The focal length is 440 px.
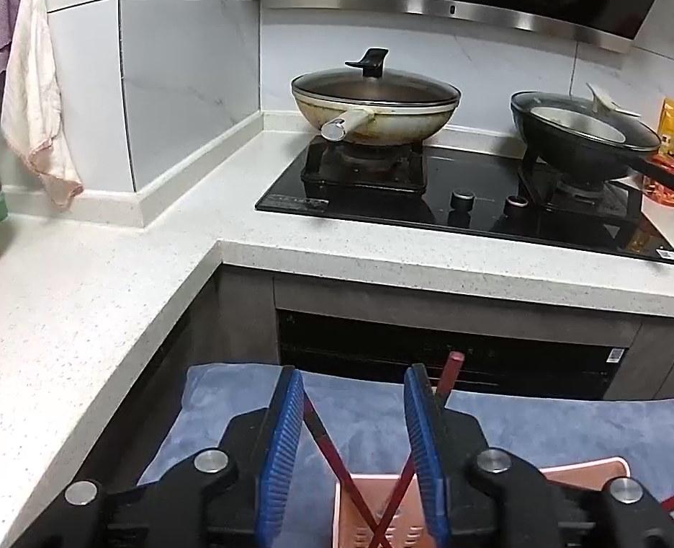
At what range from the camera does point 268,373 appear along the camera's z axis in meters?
0.496

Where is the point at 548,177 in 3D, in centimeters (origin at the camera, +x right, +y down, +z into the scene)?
(43.3, -19.6, 82.2)

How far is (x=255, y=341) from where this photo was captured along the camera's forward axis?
748 mm

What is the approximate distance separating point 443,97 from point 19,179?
806 mm

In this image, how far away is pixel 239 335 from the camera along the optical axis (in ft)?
2.447

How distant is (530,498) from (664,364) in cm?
80.2

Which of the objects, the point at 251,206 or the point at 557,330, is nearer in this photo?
the point at 557,330

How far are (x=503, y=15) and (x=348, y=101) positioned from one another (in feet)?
1.567

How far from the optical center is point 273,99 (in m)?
1.102

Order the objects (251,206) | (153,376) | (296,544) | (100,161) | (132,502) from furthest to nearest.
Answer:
(251,206) > (100,161) > (153,376) > (296,544) > (132,502)

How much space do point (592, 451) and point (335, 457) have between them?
0.336 metres

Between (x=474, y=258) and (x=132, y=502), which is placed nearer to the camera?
(x=132, y=502)

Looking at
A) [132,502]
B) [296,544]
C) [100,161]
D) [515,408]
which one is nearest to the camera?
[132,502]

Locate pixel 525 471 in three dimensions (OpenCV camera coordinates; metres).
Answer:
(0.035, 0.037, 0.072)

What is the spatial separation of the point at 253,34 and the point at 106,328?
0.832 metres

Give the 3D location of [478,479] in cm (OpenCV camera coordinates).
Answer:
(2.6, 3.8, 7.3)

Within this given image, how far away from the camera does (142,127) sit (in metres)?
0.614

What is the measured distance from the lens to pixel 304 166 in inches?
31.73

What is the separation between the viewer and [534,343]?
25.54 inches

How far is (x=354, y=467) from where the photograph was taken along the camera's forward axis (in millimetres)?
393

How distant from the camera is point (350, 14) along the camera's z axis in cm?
94.9

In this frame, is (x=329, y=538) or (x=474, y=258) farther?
(x=474, y=258)

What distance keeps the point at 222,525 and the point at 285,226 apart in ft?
2.029
